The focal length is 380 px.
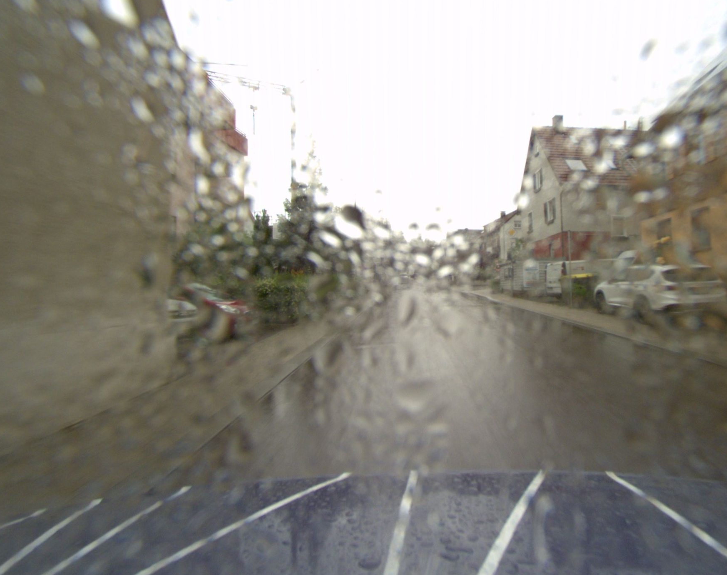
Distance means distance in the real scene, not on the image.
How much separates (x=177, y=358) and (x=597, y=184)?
24563mm

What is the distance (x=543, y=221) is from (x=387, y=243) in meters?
25.1

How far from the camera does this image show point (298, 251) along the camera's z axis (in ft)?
88.0

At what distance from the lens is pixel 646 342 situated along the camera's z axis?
7983 millimetres

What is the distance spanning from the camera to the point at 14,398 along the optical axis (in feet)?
12.9

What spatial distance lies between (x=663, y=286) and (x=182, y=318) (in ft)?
36.9

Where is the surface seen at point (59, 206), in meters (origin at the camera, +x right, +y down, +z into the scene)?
(-3.07, -0.84, 4.40)

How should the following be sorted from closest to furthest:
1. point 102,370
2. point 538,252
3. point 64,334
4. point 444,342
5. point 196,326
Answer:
point 64,334 → point 102,370 → point 196,326 → point 444,342 → point 538,252

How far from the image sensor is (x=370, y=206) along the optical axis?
1633 inches

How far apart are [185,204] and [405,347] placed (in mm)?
14069

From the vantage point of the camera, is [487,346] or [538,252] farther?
[538,252]

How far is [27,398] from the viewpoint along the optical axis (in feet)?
13.3

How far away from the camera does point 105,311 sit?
497 centimetres

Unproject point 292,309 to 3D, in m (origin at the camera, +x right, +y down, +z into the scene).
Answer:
(-2.04, 0.65, 12.12)

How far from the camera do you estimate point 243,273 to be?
16.7m

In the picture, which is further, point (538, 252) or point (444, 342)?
point (538, 252)

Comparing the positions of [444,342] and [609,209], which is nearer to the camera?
[444,342]

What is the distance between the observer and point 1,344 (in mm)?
3863

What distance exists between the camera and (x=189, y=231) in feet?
61.2

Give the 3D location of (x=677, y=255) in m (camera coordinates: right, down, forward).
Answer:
(11.03, -1.11, 11.86)

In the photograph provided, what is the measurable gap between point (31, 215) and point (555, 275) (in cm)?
1819

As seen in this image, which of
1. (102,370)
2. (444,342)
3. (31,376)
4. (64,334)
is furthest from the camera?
(444,342)

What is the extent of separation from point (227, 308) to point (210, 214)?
11552 mm
